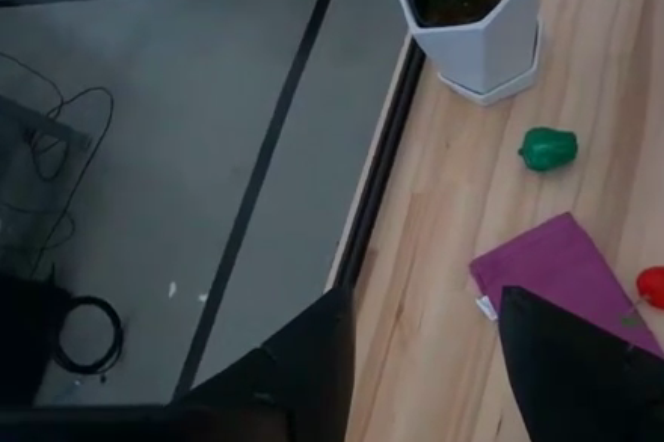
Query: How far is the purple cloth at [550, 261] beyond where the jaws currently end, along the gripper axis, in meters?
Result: The purple cloth at [550, 261]: 0.352 m.
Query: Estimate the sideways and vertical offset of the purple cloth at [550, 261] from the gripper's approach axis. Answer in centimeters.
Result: To center the purple cloth at [550, 261] on the tool axis, the gripper moves 15.5 cm to the right and 14.5 cm down.
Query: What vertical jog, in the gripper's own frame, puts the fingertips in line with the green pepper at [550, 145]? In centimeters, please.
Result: For the arm to point straight at the green pepper at [550, 145], its up/down shift in gripper coordinates is 3.6 cm down.
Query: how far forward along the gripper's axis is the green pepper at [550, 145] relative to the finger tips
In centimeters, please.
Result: Something like 39.7 cm.
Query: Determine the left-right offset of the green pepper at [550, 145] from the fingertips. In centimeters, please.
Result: 15.7 cm to the right, approximately.
